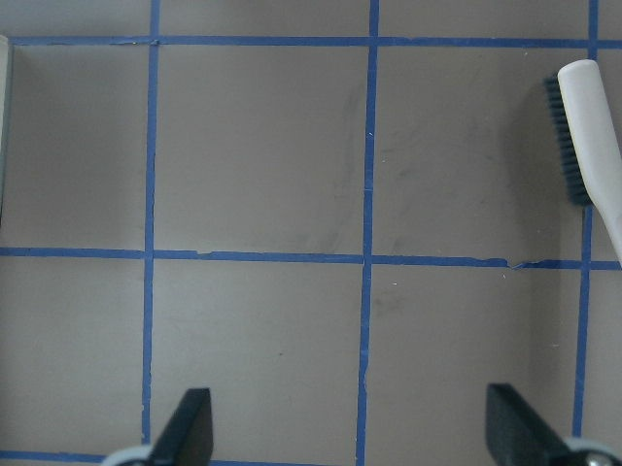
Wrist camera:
Can you tell how far the point at (598, 132) is from the camera? -> About 43 centimetres.
Kindly provide the distance between the point at (102, 35) and the point at (283, 169). -> About 25 centimetres.
What's the depth of the point at (283, 169) in this frame? -> About 50 centimetres.
Which one is closer to the lens, the point at (198, 445) or the point at (548, 244), in this image? -> The point at (198, 445).
Is it more than 40 centimetres from the camera to the point at (576, 404)? -> Yes.
Any idea how far the point at (198, 445) is from the point at (461, 412)? -> About 44 centimetres.
How far from the camera would you say the point at (102, 35) is? -> About 50 centimetres.
I'd like the distance from the camera to the point at (461, 412). -> About 50 centimetres.
